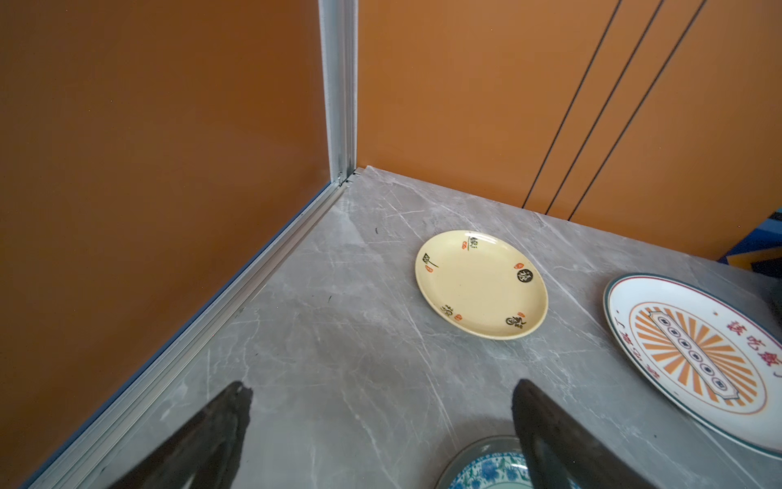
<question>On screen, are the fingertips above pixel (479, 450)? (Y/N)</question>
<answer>Y</answer>
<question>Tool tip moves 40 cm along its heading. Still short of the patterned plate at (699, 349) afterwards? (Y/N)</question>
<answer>N</answer>
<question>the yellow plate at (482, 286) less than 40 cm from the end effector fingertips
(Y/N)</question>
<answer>Y</answer>
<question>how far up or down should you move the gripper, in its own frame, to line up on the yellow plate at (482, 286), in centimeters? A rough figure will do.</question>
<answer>11 down</answer>
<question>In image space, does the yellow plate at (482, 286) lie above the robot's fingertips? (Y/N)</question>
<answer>Y</answer>
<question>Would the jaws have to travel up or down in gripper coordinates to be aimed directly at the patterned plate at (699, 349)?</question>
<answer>down</answer>
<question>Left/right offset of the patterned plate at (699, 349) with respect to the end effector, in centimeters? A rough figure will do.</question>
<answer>35 to the right</answer>
